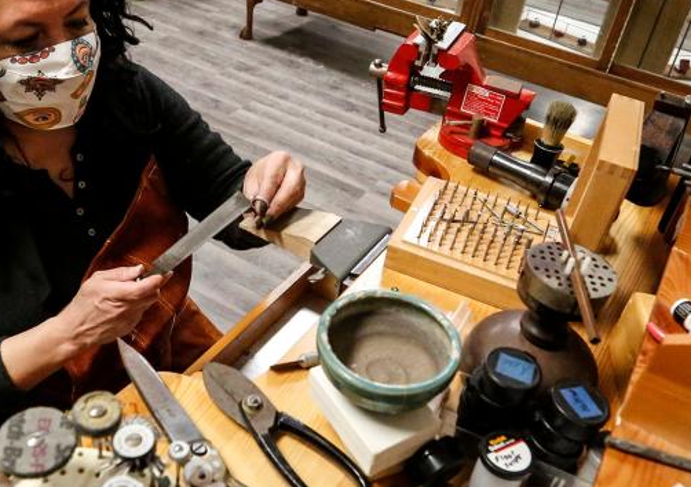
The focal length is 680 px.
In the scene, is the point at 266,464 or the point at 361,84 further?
the point at 361,84

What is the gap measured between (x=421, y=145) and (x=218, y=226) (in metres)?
0.64

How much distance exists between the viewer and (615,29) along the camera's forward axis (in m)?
3.18

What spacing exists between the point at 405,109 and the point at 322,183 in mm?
1597

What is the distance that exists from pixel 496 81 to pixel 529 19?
86.5 inches

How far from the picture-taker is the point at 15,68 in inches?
42.3

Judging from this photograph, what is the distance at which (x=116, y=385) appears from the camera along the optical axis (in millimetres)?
1232

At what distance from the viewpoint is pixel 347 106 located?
3776mm

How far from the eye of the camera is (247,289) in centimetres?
246

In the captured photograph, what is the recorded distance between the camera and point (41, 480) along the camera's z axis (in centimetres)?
53

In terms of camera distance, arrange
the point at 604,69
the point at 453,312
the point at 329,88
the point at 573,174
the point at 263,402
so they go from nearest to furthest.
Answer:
the point at 263,402
the point at 453,312
the point at 573,174
the point at 604,69
the point at 329,88

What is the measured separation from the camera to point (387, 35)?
4.77m

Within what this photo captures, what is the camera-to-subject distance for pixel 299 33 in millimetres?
4589

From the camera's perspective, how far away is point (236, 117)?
3.49 m

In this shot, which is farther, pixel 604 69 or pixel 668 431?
pixel 604 69

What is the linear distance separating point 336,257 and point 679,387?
531 mm

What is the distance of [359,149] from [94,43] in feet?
7.49

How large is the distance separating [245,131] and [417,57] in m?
2.01

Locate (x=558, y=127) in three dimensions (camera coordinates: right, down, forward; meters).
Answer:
(0.41, -0.22, 1.33)

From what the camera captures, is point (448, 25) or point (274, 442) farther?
point (448, 25)

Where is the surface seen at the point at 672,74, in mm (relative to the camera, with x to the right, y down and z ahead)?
(1543, -790, 3251)

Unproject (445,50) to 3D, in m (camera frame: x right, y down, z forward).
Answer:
(0.21, -0.40, 1.46)

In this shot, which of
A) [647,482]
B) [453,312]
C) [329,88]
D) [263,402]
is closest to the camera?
[647,482]
